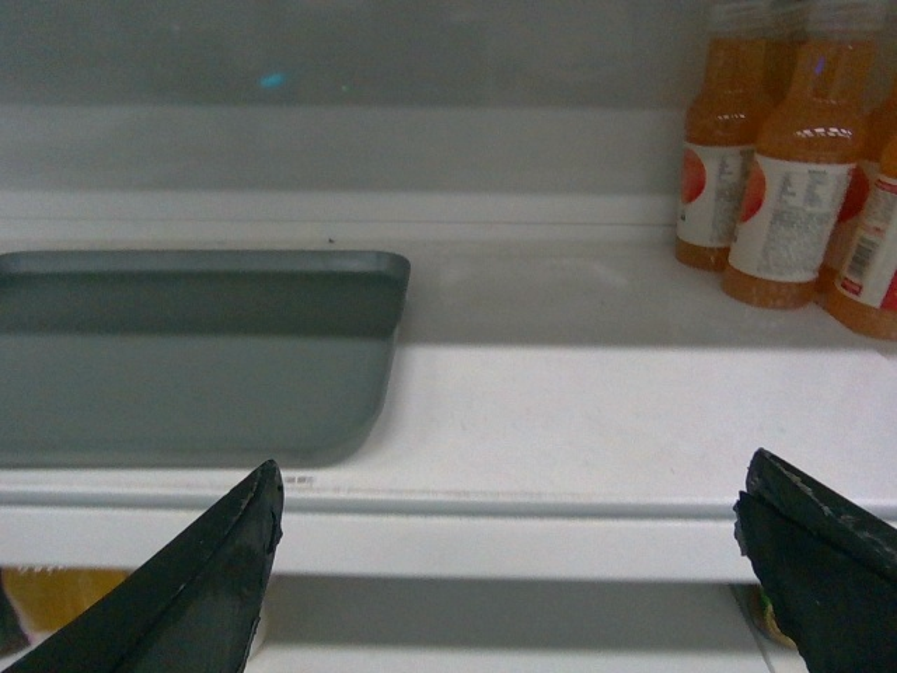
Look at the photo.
(1) Can you see if the tray is left of the fingertips?
Solution: Yep.
(2) How deep is the tray relative to the fingertips, in the gripper's pointing direction? Report lengths in cm. Number only.
Solution: 19.1
(3) How much space is there between your fingertips and the white shelf board at pixel x=583, y=400? Report lengths in cm. Number only.
Solution: 23.2
